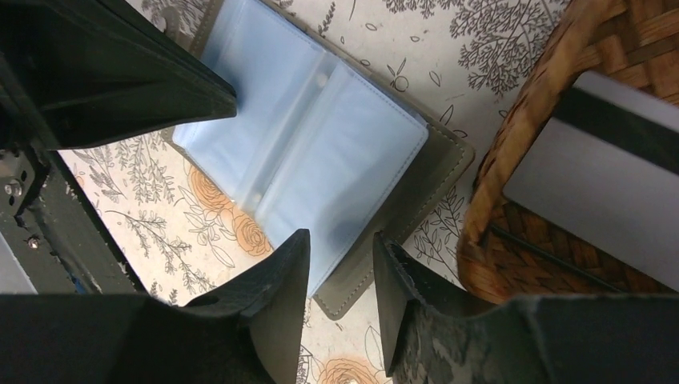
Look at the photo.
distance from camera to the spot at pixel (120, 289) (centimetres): 27
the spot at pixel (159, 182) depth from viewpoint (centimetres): 23
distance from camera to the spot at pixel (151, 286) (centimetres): 25
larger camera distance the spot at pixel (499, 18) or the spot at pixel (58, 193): spot at pixel (58, 193)
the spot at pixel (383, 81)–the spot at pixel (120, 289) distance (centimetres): 25
